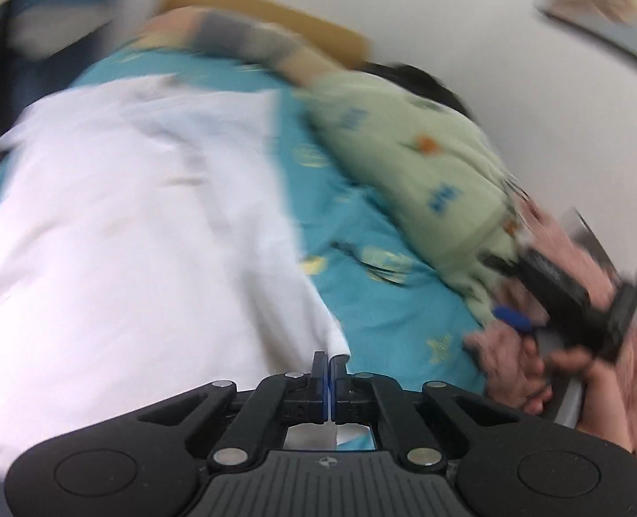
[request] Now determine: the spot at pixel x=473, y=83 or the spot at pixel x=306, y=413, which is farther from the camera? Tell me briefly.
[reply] The spot at pixel x=473, y=83, it's more distant.
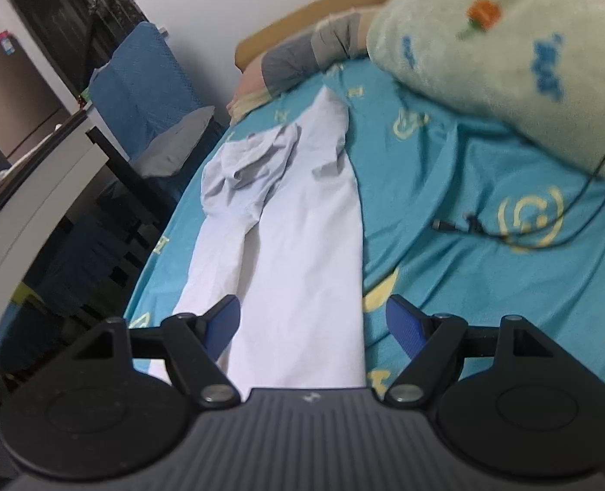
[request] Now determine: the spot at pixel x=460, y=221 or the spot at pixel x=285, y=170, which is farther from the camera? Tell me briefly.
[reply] The spot at pixel x=285, y=170, it's more distant.
